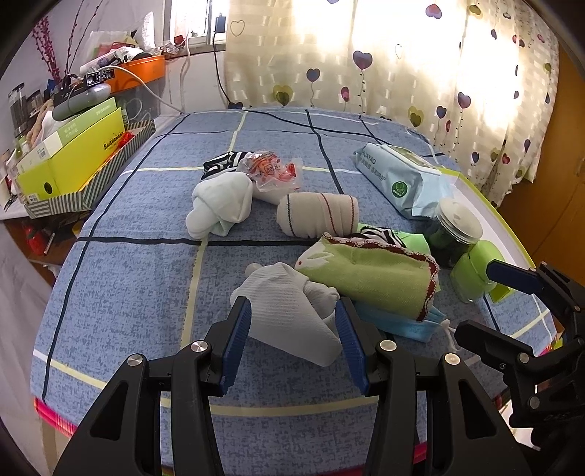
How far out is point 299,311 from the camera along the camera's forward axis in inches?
5.36

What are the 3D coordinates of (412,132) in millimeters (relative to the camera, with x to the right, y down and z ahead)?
(394, -366, 585)

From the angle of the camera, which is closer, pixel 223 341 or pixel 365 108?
pixel 223 341

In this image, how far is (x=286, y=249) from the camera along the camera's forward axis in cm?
22.6

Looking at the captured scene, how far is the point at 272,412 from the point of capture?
0.126 meters

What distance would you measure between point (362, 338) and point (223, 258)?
0.532 feet

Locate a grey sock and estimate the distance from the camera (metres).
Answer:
(289, 311), 0.137 metres

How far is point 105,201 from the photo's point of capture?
244 millimetres

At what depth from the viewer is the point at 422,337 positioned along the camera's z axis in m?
0.162

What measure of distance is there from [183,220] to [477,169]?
1075 mm

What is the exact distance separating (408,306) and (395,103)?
2.365 ft

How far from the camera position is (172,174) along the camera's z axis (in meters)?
0.299

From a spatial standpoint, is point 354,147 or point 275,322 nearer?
point 275,322

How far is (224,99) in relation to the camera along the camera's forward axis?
1.873 ft

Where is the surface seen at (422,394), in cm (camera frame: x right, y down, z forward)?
(11.1, 12.6, 13.5)

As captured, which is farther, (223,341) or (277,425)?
(277,425)

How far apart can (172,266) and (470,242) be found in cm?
31.6

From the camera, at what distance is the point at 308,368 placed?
0.495 ft
